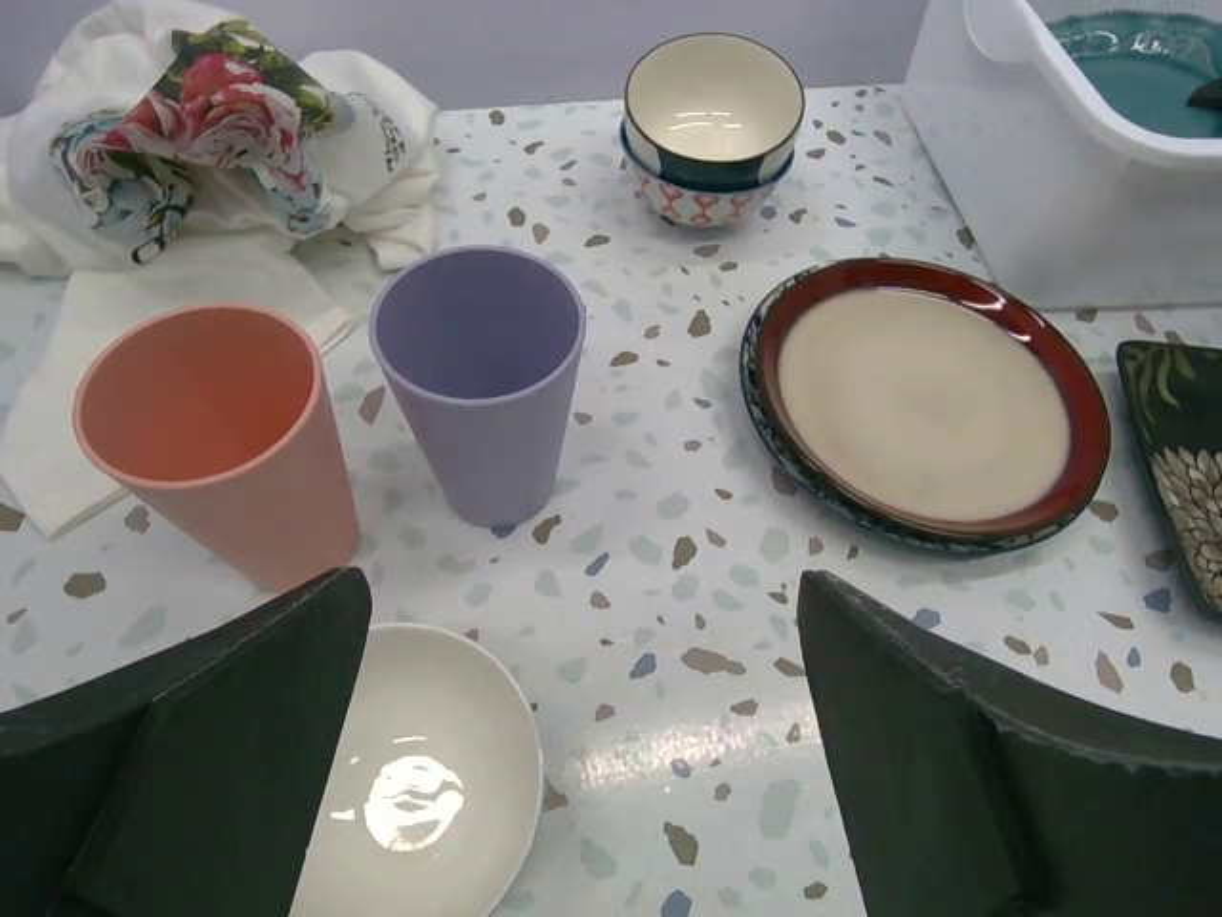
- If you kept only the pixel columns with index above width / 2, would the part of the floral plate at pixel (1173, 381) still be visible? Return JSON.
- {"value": "yes"}
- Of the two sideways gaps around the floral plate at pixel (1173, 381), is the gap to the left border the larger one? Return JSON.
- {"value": "yes"}
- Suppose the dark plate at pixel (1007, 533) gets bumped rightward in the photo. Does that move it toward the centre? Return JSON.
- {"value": "no"}
